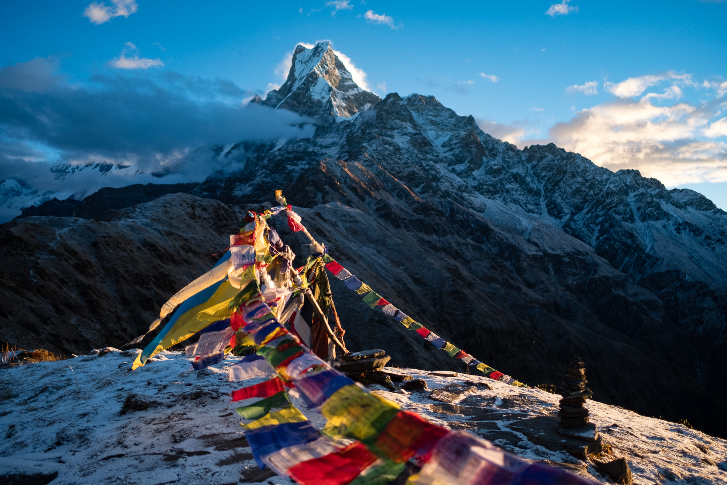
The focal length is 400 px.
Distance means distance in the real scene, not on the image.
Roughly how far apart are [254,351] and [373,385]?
2261 mm

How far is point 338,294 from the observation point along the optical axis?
3778cm

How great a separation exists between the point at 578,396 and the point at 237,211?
4603cm

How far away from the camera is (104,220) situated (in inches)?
1407

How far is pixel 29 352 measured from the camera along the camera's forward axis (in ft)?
34.5

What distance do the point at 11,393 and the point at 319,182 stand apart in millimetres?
66673

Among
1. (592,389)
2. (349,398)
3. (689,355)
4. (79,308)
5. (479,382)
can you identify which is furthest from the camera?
(689,355)

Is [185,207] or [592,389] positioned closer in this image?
[185,207]

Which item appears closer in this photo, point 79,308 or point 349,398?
point 349,398

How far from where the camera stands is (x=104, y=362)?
885 cm

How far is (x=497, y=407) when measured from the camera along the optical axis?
24.0 feet

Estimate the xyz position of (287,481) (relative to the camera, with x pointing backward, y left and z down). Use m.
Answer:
(-3.61, 0.69, 2.15)

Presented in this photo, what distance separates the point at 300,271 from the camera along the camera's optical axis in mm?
7785

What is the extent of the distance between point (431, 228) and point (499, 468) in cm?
7106

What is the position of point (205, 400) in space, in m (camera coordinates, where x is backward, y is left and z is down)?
(-5.97, 2.36, 2.35)

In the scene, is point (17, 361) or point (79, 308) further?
point (79, 308)

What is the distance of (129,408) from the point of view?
564cm

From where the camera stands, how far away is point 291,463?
7.55 ft

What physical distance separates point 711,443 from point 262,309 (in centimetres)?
829

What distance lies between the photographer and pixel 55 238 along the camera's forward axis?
26.9 meters

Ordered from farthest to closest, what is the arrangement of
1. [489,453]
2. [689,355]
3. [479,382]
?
1. [689,355]
2. [479,382]
3. [489,453]

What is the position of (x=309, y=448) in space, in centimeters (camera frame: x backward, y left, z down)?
(-243, 33, 124)

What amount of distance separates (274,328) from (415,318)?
39015 millimetres
